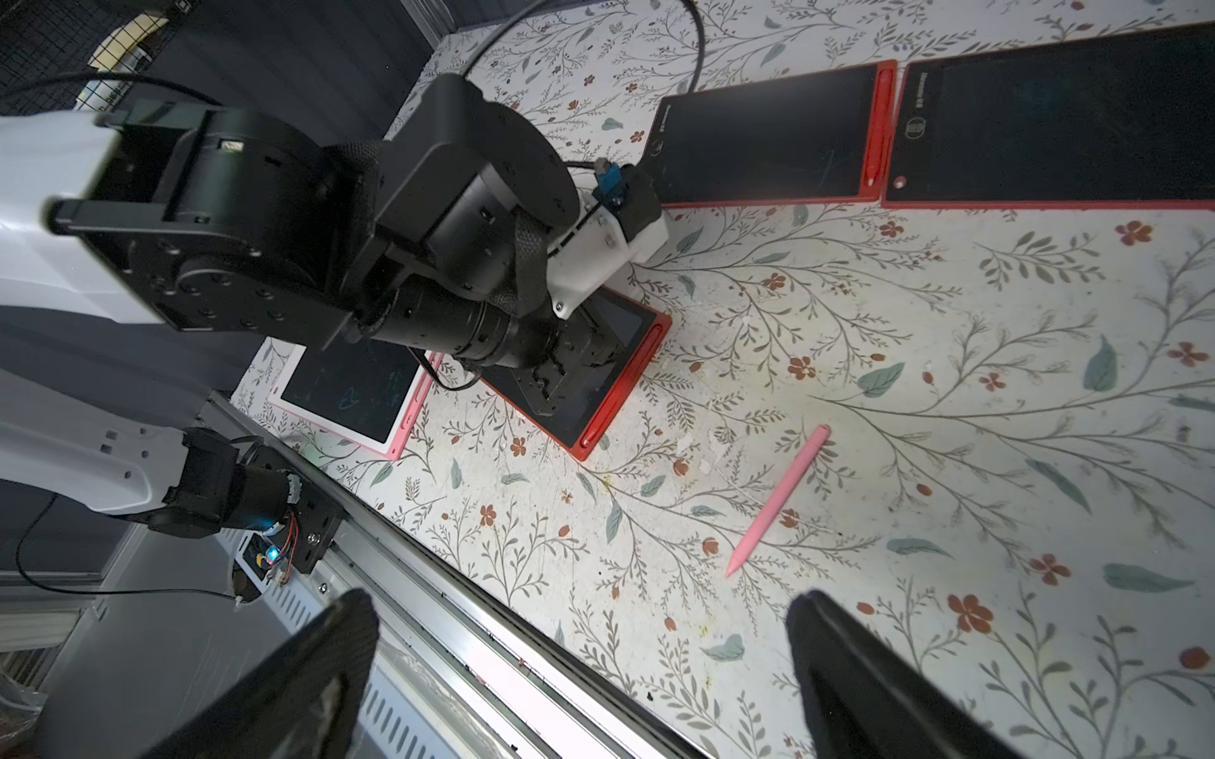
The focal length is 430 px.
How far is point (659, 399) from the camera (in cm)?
36.0
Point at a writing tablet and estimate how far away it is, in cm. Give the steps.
Position in the image: (778, 140)
Edge pixels: (648, 139), (888, 130)
Apparent size = sqrt((888 - 648)**2 + (139 - 130)**2) = 240 px
Physical size ~ 21.7 cm
Distance = focal length * physical size / apparent size = 430 * 21.7 / 240 = 38.9 cm
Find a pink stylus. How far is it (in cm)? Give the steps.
Position in the image: (820, 436)
Edge pixels: (727, 576), (826, 426)
Apparent size = sqrt((826 - 727)**2 + (576 - 426)**2) = 180 px
Physical size ~ 12.0 cm
Distance = focal length * physical size / apparent size = 430 * 12.0 / 180 = 28.7 cm
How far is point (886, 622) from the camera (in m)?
0.251
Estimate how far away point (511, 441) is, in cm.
40.7
